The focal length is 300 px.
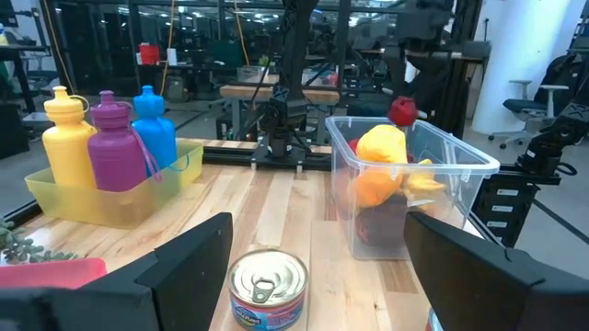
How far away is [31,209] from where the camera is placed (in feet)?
1.569

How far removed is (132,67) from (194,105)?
3.723 feet

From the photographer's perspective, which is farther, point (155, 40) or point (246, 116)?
point (155, 40)

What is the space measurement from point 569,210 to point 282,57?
299.0cm

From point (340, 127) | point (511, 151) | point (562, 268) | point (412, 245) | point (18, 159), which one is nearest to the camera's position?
point (412, 245)

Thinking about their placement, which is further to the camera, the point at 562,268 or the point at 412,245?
the point at 562,268

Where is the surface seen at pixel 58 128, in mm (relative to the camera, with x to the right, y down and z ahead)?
(-366, -62, 453)

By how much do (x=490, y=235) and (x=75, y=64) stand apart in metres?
6.029

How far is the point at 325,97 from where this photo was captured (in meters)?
1.857

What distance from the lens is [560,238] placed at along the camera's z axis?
206.6 centimetres

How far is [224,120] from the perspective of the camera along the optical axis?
2.647 m

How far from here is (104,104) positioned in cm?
42.6

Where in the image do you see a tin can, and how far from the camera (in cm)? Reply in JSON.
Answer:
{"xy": [267, 287], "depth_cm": 30.9}

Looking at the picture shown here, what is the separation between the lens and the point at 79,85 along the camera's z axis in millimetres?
4897

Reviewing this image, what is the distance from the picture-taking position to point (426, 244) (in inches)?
3.61

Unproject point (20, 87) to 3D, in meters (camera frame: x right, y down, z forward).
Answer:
(-3.397, -0.992, 3.630)

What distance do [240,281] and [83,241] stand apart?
0.279 meters

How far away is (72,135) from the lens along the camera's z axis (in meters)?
0.449
